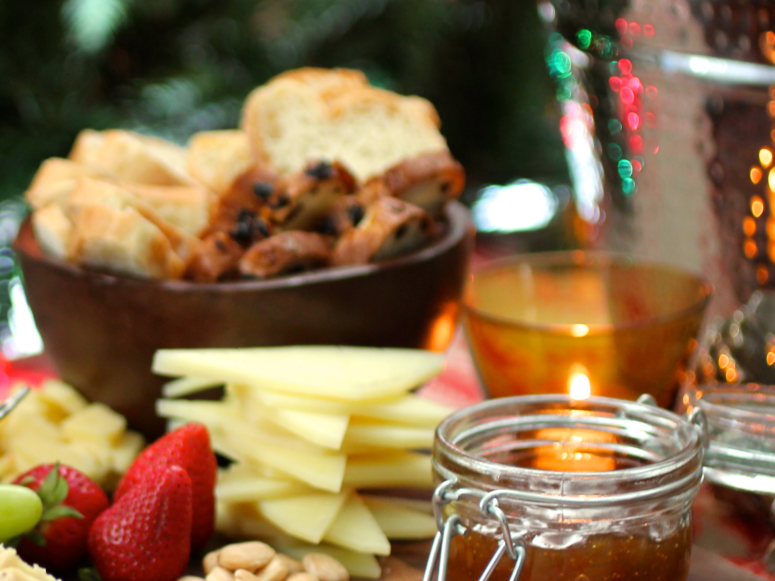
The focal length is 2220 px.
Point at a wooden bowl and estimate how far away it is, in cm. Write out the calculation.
Location: (233, 314)
Edges: (44, 334), (462, 285)
Size in the image = √((462 - 44)² + (334 - 285)²) = 421 px
True size ≈ 20.3 cm
Depth = focal length · true size / size in the image = 2220 · 20.3 / 421 = 107.0 cm
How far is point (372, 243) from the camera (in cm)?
106.4
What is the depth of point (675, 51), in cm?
111.8
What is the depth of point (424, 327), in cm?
108.9
